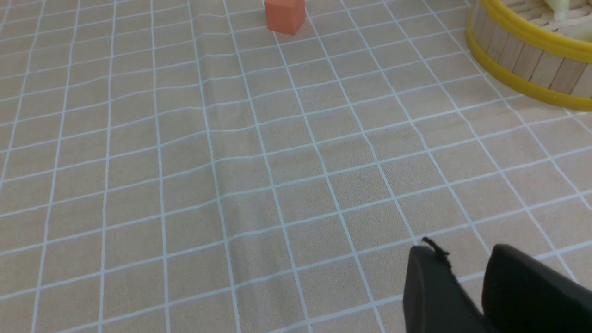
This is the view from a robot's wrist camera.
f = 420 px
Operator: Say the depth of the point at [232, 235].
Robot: Close to 33.4 cm.
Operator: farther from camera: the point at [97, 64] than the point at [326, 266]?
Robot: Yes.
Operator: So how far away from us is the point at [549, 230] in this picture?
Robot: Roughly 32.5 cm.
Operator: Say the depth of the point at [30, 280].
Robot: It's 31.9 cm away.
